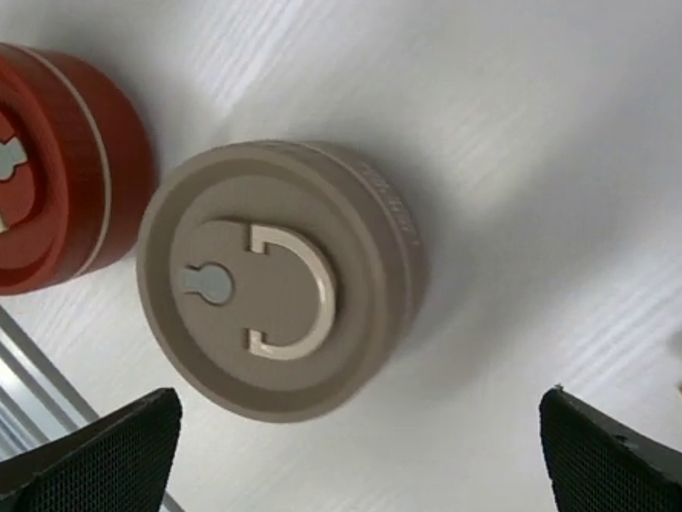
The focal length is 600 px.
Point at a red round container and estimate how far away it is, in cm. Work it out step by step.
Pixel: (19, 155)
Edge pixels: (18, 46), (18, 292)
Span in the image = 292 - 46 = 246 px
True span ≈ 10.9 cm
Depth = focal length × true span / span in the image = 600 × 10.9 / 246 = 26.6 cm
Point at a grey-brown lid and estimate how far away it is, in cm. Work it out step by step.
Pixel: (284, 259)
Edge pixels: (176, 170), (375, 369)
Span in the image = √((375 - 176)² + (369 - 170)²) = 281 px
True span ≈ 11.1 cm
Depth = focal length × true span / span in the image = 600 × 11.1 / 281 = 23.7 cm
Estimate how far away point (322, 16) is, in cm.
25.8
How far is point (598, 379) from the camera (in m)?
0.264
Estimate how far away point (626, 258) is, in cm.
24.6
